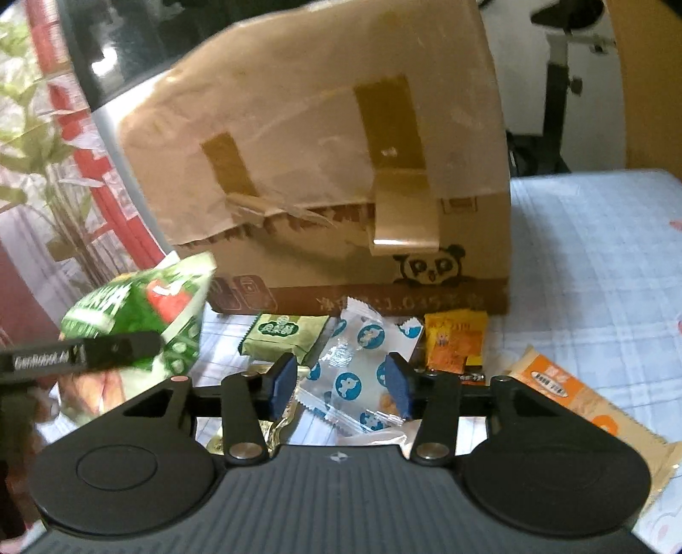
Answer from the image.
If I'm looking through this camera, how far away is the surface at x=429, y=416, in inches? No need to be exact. 3 in
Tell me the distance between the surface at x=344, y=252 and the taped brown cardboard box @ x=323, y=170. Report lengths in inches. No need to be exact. 2 in
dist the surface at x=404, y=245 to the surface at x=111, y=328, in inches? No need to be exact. 7 in
